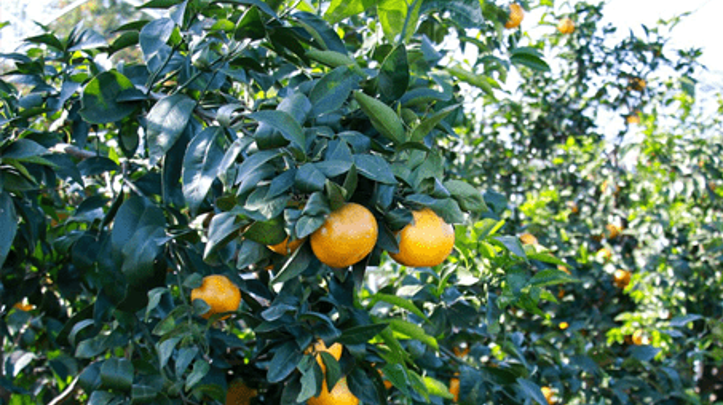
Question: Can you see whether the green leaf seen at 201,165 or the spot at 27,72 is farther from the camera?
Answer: spot at 27,72

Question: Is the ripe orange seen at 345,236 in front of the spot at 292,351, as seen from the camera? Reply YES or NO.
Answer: YES

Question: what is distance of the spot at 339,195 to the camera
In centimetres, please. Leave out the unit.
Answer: 101.1

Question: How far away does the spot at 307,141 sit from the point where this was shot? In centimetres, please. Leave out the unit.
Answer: 104.3

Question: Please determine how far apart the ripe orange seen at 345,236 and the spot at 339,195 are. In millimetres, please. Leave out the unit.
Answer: 41

